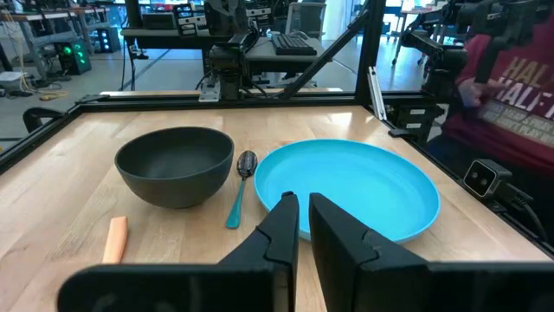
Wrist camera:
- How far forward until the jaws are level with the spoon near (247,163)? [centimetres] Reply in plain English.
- About 33.3 cm along the axis.
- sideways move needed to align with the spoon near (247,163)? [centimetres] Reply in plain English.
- My estimate is 6.4 cm to the left.
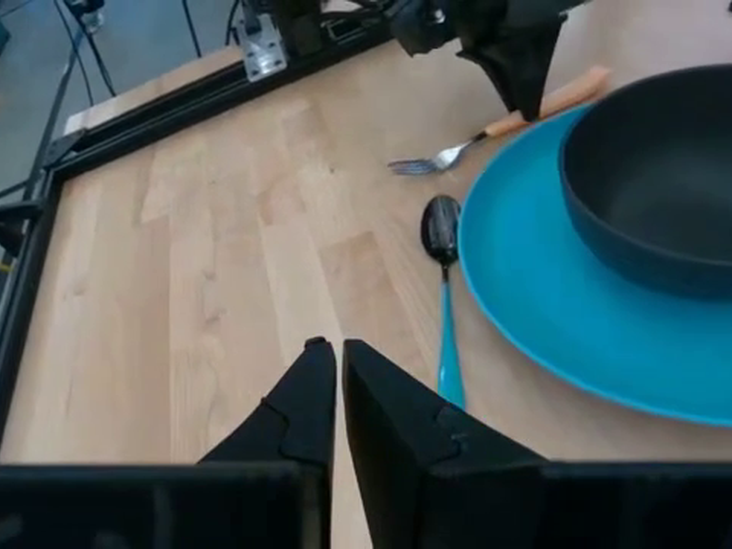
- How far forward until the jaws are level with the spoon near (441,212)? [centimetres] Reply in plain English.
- About 27.1 cm along the axis.
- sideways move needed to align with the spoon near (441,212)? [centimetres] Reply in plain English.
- My estimate is 9.9 cm to the right.
